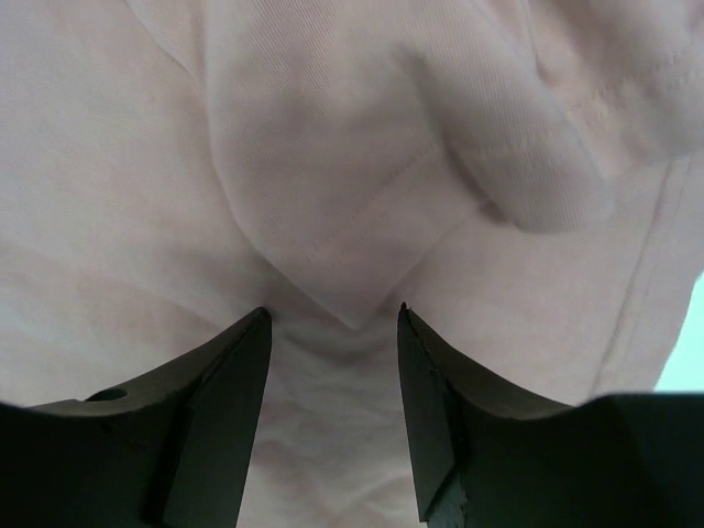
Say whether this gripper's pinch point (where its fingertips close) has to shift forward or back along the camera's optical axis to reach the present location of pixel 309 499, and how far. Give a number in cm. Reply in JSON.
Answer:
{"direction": "forward", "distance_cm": 3.2}

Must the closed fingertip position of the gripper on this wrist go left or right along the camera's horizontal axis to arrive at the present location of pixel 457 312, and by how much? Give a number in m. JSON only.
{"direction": "right", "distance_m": 0.044}

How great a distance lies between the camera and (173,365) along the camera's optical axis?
0.093 m

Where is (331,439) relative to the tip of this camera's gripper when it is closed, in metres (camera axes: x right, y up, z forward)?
(-0.002, -0.051, 0.021)

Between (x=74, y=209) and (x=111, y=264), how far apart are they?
20 mm

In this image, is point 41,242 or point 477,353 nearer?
point 41,242

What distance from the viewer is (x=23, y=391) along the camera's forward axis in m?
0.154

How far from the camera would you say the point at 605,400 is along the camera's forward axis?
0.113 ft

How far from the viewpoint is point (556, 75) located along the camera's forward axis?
0.419ft

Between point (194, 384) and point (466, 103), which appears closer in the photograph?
point (194, 384)

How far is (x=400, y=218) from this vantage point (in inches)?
5.53

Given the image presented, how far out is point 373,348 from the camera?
0.157m

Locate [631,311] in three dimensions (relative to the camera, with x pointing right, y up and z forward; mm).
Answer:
(104, -15, 158)

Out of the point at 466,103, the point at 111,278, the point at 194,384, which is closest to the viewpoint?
the point at 194,384

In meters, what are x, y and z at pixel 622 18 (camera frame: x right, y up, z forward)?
(0.077, 0.072, 0.122)

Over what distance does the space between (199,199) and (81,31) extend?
54 millimetres

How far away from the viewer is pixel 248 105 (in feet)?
0.412

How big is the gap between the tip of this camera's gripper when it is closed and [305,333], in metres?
0.013

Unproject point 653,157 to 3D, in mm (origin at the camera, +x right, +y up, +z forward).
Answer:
(98, 37, 138)

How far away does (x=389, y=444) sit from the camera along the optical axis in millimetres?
174

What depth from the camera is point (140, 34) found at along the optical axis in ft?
0.386

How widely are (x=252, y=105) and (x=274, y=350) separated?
0.270ft

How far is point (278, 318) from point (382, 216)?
5.0 centimetres

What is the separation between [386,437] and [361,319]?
0.054 metres

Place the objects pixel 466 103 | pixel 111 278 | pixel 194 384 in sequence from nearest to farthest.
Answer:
pixel 194 384
pixel 466 103
pixel 111 278

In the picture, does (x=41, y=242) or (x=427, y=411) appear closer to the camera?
(x=427, y=411)

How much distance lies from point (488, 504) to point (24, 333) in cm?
15.8
